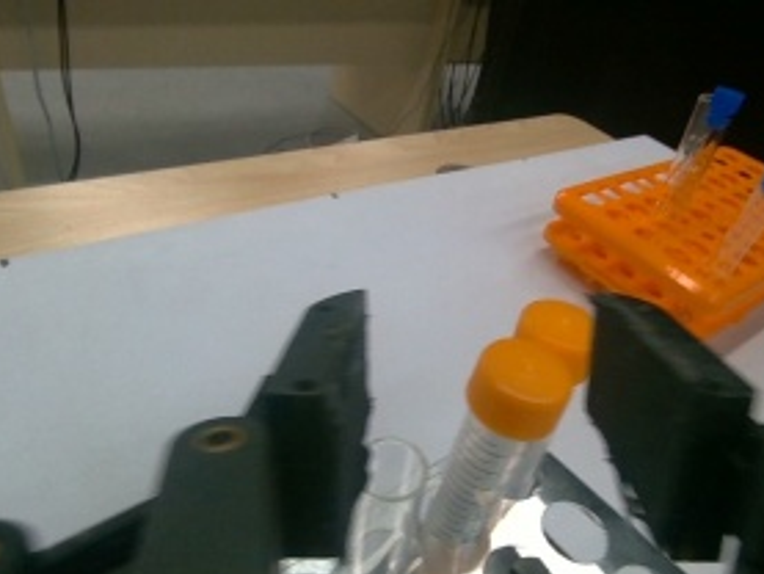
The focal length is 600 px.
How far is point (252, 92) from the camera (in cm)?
214.7
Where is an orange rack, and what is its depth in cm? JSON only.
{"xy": [641, 252], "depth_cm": 35.1}
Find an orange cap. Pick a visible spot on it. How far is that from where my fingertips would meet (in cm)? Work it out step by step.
Where the fingertips would meet: at (472, 341), depth ~ 11.2 cm
Orange cap: at (522, 382), depth ~ 12.3 cm
Ahead = object depth - fingertip depth = 12.3 - 11.2 = 1.1 cm
Right of the fingertips ~ 1.2 cm
Down from the fingertips ~ 0.9 cm
Distance = sqrt(ahead**2 + right**2 + down**2) = sqrt(1.1**2 + 1.2**2 + 0.9**2) = 1.9 cm
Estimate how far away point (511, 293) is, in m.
0.373
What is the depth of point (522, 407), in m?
0.122
